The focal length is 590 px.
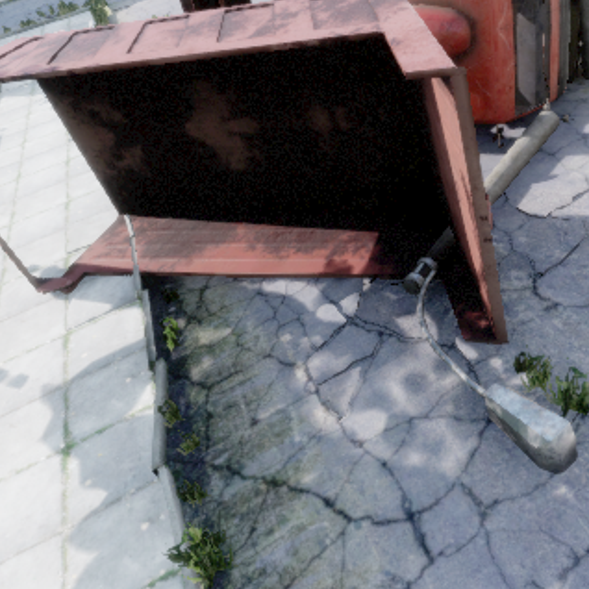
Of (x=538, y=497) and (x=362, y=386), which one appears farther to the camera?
(x=362, y=386)

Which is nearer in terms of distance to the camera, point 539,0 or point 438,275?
point 438,275

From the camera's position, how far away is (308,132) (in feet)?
25.7

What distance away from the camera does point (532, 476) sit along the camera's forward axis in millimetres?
4993

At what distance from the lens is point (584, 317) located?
19.4 feet

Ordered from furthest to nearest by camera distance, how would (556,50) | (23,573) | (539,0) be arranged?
(556,50)
(539,0)
(23,573)

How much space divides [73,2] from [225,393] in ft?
86.3

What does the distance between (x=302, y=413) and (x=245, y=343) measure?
1406mm

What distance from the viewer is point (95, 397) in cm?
764

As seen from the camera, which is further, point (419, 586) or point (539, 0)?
point (539, 0)

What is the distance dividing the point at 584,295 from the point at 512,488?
2.36 meters

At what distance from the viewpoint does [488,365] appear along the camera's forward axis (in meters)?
5.86

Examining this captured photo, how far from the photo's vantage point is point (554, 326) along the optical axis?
19.5 feet

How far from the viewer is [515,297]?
6.44 m

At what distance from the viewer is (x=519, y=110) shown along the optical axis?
9323 millimetres

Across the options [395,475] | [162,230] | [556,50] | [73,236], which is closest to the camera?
[395,475]

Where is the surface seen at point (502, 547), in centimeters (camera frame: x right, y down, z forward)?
(167, 197, 472)

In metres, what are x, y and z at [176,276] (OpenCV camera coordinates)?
(-1.57, -0.31, 8.92)

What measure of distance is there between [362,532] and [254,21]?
524cm

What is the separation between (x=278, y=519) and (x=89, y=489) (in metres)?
2.11

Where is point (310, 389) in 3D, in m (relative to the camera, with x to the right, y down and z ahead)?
(0.23, 0.98, 6.57)

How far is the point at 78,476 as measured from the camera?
685 cm

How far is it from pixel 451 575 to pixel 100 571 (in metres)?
3.09
